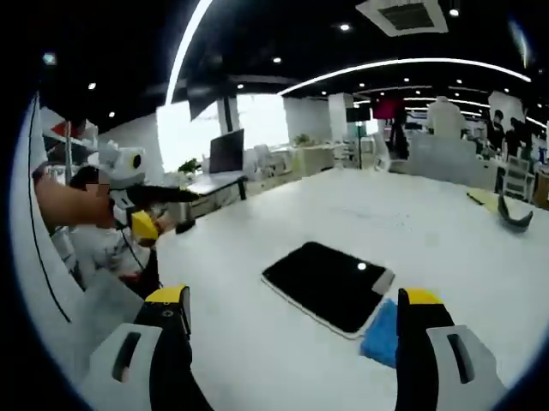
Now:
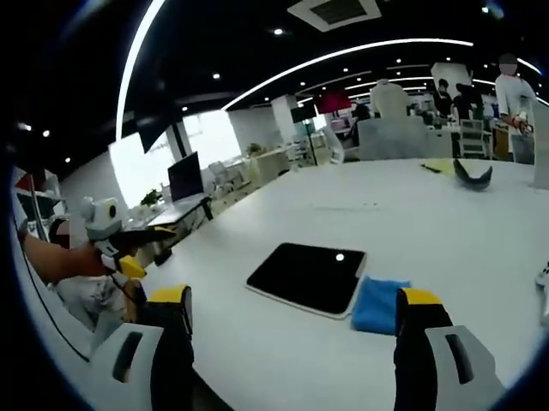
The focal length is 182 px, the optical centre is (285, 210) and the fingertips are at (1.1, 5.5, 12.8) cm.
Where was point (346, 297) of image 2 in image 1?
[363, 316]
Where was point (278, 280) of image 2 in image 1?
[295, 280]
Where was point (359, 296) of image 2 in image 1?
[377, 319]
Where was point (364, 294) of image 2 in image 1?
[382, 318]
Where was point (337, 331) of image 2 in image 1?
[346, 353]
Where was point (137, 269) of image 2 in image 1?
[149, 228]
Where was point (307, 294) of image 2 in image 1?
[322, 302]
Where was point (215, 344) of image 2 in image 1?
[220, 335]
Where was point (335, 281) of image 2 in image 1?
[354, 294]
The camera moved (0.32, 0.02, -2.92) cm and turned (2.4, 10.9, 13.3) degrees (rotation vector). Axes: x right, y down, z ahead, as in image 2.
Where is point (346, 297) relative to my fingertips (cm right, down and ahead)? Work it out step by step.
Same point in image 1: (363, 316)
Lens distortion: too large to triangulate
Estimated depth ≈ 26.9 cm
Right of the camera ≈ 10.4 cm
Down from the camera ≈ 14.7 cm
Offset = (right, down, depth) − fingertips = (10.4, 14.7, 26.9) − (1.1, 5.5, 12.8) = (9.3, 9.2, 14.1) cm
Between the fingers? no
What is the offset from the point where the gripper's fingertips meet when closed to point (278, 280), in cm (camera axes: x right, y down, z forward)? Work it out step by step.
Same point in image 1: (295, 280)
Lens distortion: small
Corrected for the turn = (295, 280) rotated by (-2.4, -10.9, -13.3) degrees = (277, 289)
Parallax in y = 289 − 280 = 9 px, too small to triangulate
Estimated depth ≈ 36.1 cm
Right of the camera ≈ -1.5 cm
Down from the camera ≈ 14.7 cm
Offset = (right, down, depth) − fingertips = (-1.5, 14.7, 36.1) − (1.1, 5.5, 12.8) = (-2.6, 9.2, 23.3) cm
Between the fingers? no
